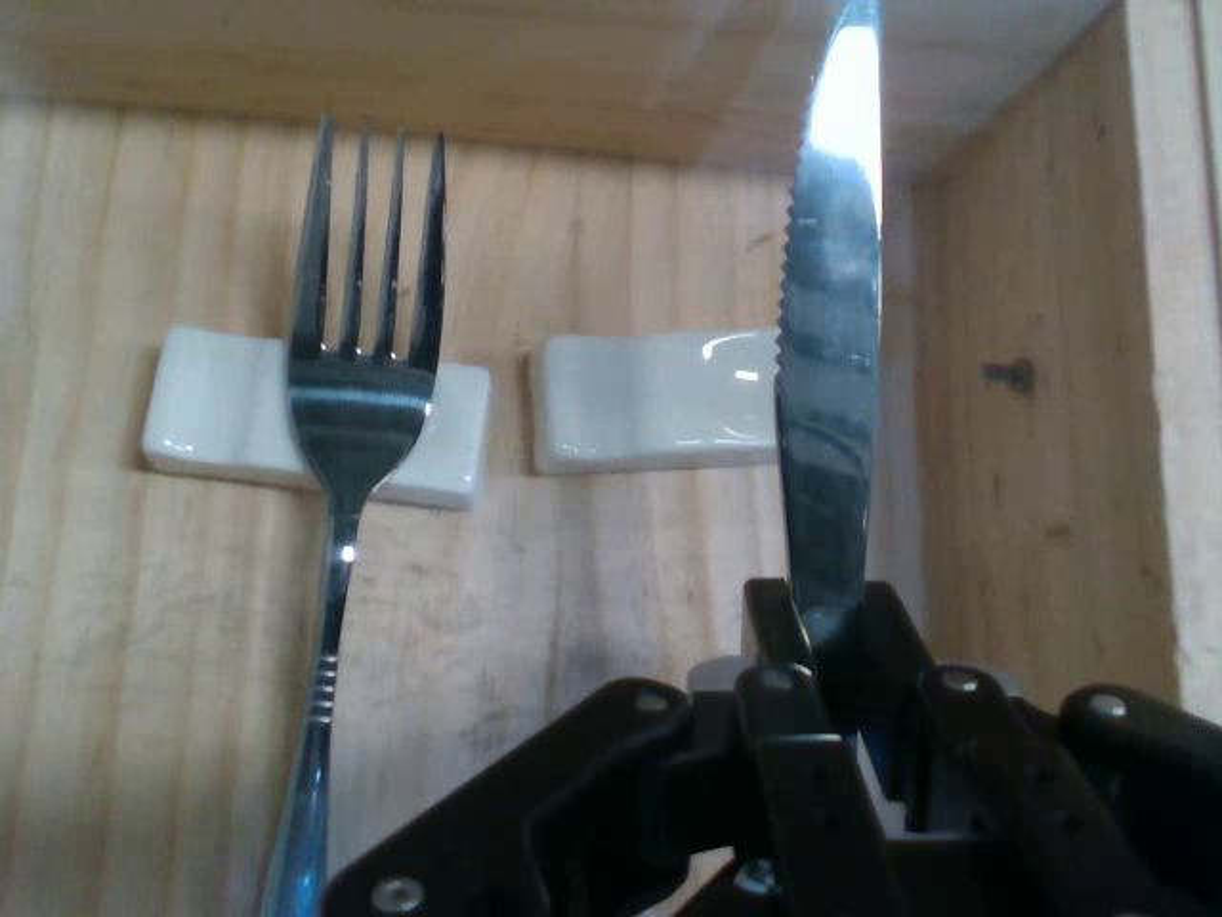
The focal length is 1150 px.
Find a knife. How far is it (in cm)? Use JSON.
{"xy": [833, 381], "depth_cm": 16.7}
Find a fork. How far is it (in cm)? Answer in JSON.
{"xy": [365, 421], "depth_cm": 25.9}
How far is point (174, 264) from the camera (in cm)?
28.1
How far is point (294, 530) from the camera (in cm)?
27.0
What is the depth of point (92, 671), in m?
0.257
